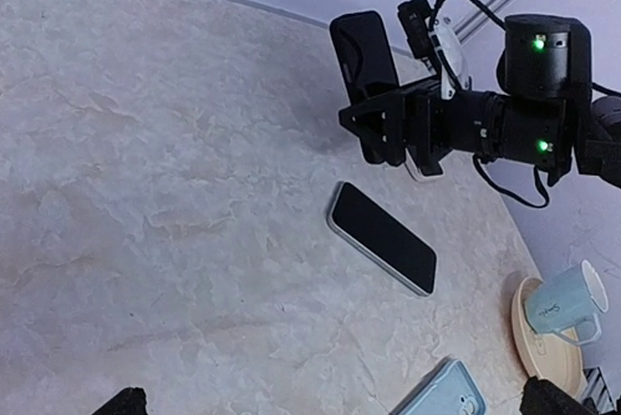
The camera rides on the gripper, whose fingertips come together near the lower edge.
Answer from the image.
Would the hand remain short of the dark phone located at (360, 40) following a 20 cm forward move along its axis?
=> Yes
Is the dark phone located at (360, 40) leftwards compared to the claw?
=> No
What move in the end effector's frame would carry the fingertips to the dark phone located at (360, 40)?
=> Right: 3.1 cm, up: 4.3 cm, forward: 37.6 cm
